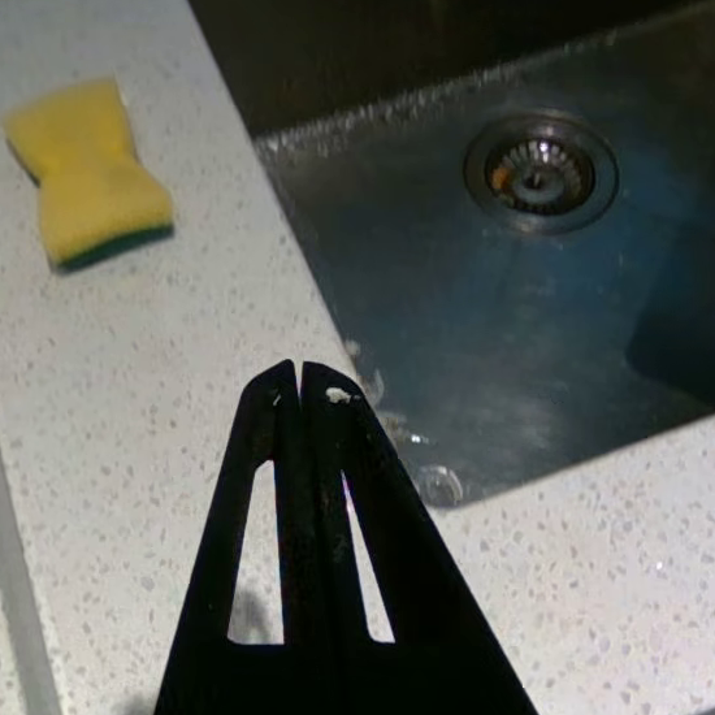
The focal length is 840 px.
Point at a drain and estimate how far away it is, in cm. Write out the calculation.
Position in the image: (540, 174)
Endpoints: (466, 172), (616, 172)
Size in the image = 616 - 466 = 150 px
Physical size ~ 10.8 cm
Distance = focal length * physical size / size in the image = 840 * 10.8 / 150 = 60.5 cm
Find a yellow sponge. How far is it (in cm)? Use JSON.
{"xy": [107, 203], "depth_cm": 38.0}
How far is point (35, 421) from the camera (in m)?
0.36
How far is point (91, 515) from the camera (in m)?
0.34
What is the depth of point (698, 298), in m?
0.56
